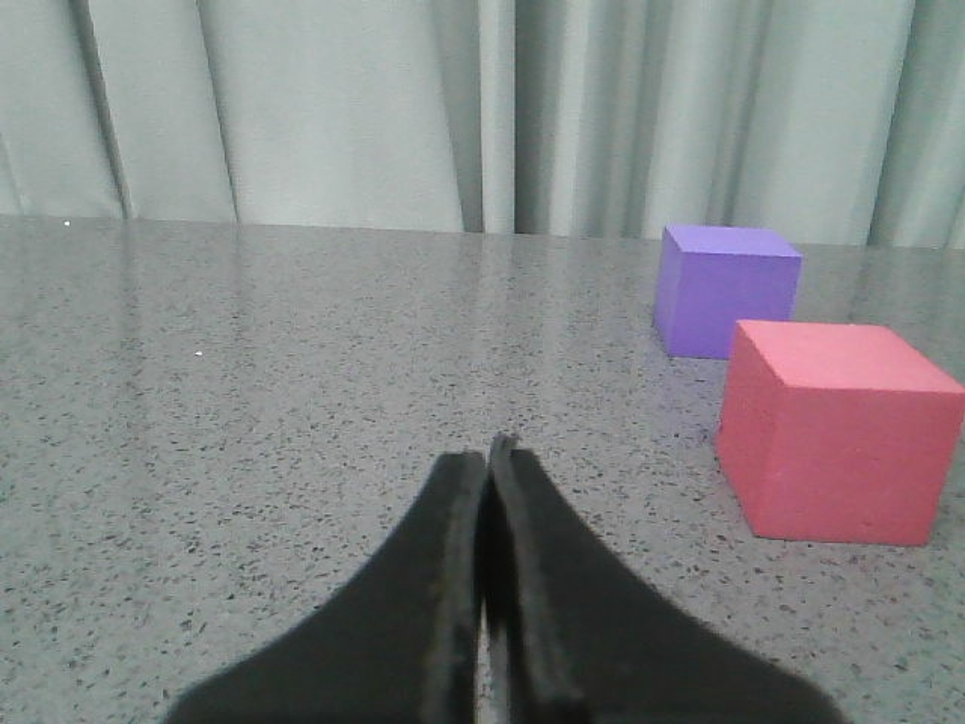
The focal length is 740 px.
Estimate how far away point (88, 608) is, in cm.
21.8
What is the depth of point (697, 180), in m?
0.631
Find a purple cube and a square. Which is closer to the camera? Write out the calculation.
Purple cube: pixel (726, 275), depth ≈ 38.3 cm
Square: pixel (842, 421), depth ≈ 23.7 cm
Comparison: 23.7 < 38.3
Closer to the camera: square
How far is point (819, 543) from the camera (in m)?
0.254
